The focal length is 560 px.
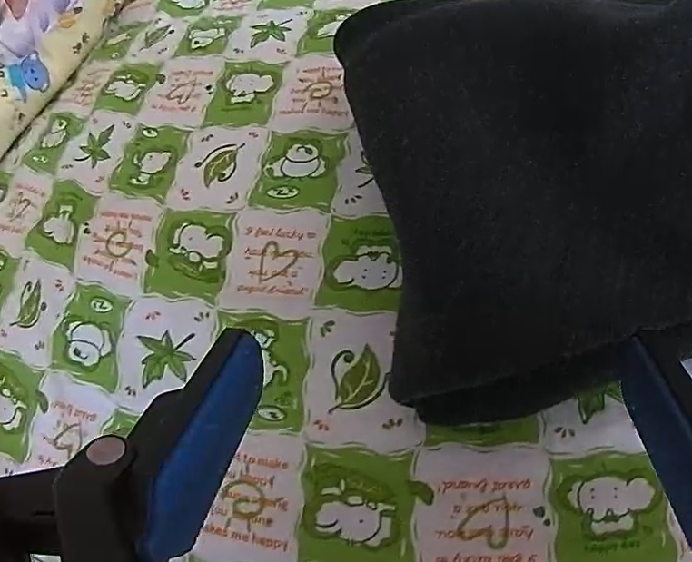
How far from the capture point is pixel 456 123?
160 millimetres

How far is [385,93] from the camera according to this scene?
175 mm

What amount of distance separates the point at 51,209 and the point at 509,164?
232 millimetres

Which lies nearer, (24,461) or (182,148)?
(24,461)

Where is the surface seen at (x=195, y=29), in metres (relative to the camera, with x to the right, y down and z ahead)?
(-0.097, -0.149, 0.312)

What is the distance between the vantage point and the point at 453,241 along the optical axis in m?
0.146

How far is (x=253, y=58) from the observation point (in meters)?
0.286

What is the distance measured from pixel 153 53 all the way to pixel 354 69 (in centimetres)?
18.5

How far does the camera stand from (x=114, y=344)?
220 mm

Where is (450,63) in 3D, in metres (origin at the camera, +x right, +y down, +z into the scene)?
(0.033, -0.070, 0.168)

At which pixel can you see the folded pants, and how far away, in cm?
(635, 158), 14.2 cm

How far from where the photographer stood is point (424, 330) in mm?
145

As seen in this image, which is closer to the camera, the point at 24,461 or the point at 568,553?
the point at 568,553

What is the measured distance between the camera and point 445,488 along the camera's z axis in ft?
0.559

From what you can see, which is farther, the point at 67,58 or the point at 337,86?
the point at 67,58

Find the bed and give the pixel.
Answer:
(453, 530)

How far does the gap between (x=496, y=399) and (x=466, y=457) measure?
0.035 meters

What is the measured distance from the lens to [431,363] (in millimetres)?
144

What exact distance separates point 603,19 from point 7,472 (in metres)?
0.285

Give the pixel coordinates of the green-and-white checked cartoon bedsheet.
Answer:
(499, 539)
